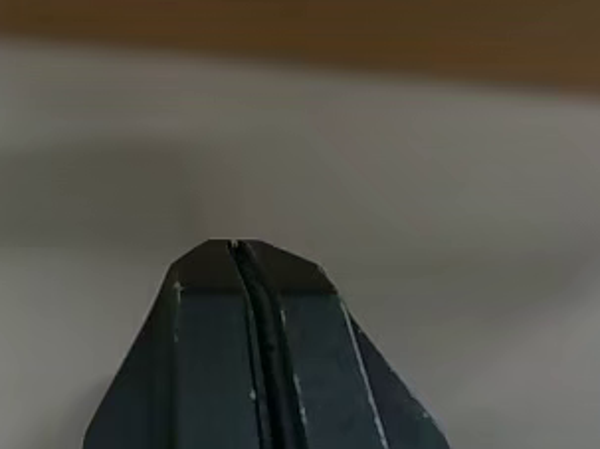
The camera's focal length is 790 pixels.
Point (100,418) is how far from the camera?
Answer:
Roughly 2.5 in.
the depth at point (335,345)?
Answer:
Roughly 2.7 in.
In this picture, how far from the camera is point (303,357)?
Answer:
2.6 in from the camera.
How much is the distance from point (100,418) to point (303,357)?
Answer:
Around 0.7 in, point to point.
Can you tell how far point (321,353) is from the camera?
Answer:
2.7 in, roughly.
